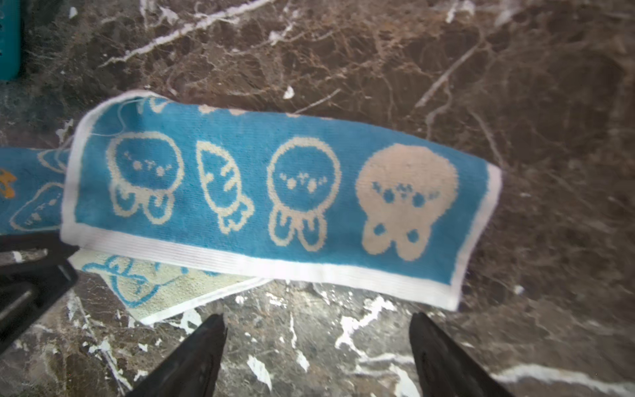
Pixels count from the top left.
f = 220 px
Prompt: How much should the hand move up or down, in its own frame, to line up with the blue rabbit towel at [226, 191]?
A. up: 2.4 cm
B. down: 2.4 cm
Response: A. up: 2.4 cm

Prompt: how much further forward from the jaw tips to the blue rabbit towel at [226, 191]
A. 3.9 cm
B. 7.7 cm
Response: B. 7.7 cm

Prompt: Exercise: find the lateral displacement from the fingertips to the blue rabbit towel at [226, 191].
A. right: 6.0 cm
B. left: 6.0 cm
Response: B. left: 6.0 cm

